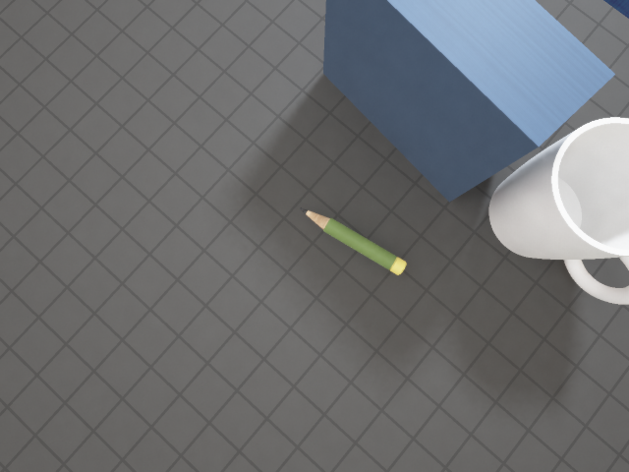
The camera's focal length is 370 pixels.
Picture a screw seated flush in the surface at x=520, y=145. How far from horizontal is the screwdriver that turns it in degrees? 0
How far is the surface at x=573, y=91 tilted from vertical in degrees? 90
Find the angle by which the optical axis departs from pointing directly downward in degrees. 8
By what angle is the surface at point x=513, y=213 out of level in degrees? 87
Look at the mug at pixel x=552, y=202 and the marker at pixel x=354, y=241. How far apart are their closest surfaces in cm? 7
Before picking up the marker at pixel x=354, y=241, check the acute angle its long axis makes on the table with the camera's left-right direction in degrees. 31
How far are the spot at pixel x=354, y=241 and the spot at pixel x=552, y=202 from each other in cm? 12
